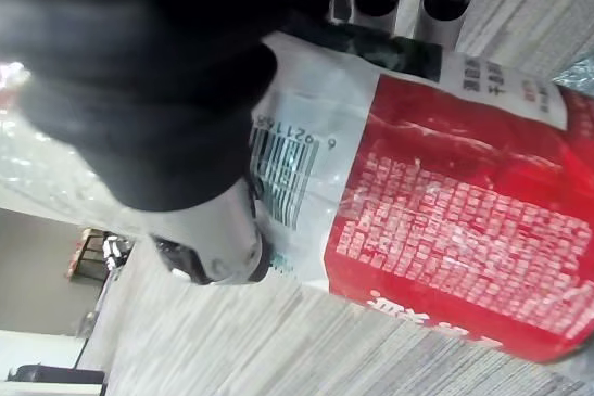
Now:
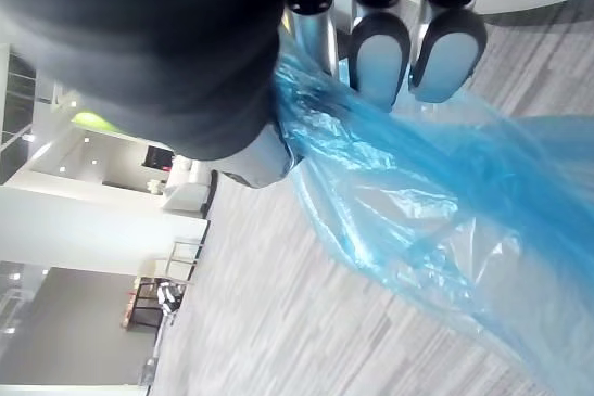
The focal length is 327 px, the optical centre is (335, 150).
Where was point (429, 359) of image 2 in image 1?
[329, 340]
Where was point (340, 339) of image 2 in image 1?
[254, 309]
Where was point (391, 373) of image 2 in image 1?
[292, 351]
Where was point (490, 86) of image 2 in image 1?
hidden
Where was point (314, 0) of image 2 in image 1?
on the gripper
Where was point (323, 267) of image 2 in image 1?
hidden
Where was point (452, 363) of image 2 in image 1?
[349, 348]
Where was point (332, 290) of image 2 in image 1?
hidden
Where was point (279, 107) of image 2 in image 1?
moved
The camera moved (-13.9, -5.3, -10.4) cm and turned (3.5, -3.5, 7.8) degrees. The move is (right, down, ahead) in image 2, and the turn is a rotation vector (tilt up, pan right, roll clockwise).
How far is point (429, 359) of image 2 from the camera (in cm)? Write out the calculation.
Same point in image 1: (329, 340)
Lens distortion: small
Without the rotation = (329, 340) rotated by (-3.5, 3.5, -7.8) degrees = (377, 366)
Disparity in x = 377 − 429 = -52 px
Pixels from centre = 377 − 335 = 42 px
Depth = (focal length × move right − pixels from centre × move ahead) ÷ disparity = (327 × (-13.9) − 42 × (-10.4)) ÷ (-52) = (-4545.3 − (-436.8)) ÷ (-52) = -4108.5 ÷ (-52) = 79.0 cm
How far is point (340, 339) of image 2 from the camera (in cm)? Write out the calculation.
Same point in image 1: (254, 309)
Lens distortion: small
Without the rotation = (254, 309) rotated by (-3.5, 3.5, -7.8) degrees = (297, 341)
Disparity in x = 297 − 340 = -43 px
Pixels from centre = 297 − 335 = -38 px
Depth = (focal length × move right − pixels from centre × move ahead) ÷ disparity = (327 × (-13.9) − (-38) × (-10.4)) ÷ (-43) = (-4545.3 − 395.2) ÷ (-43) = -4940.5 ÷ (-43) = 114.9 cm
